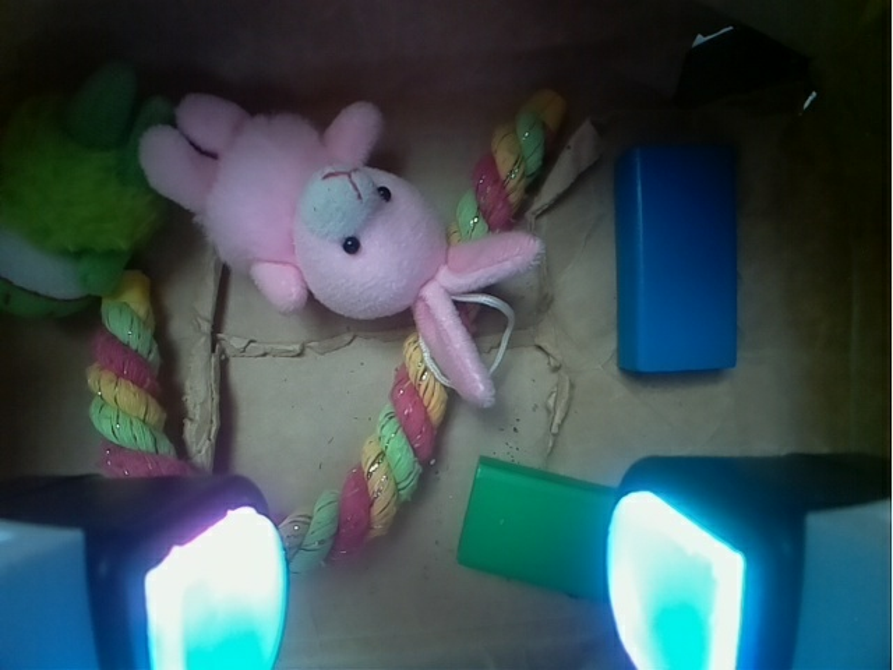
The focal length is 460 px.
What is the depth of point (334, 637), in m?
0.150
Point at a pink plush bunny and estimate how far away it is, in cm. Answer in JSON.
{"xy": [342, 231], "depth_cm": 11.6}
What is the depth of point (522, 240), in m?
0.115
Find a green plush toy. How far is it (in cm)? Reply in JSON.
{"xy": [70, 183], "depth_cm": 12.0}
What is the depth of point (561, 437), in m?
0.153
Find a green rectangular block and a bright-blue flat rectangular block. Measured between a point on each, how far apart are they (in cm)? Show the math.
Green rectangular block: pixel (537, 528), depth ≈ 13.9 cm
Bright-blue flat rectangular block: pixel (677, 257), depth ≈ 13.5 cm
Difference in the image plane ≈ 9.2 cm
Depth difference = 13.9 − 13.5 = 0.4 cm
Distance = √(difference in the image plane² + depth difference²) = √(9.2² + 0.4²) = 9.2 cm
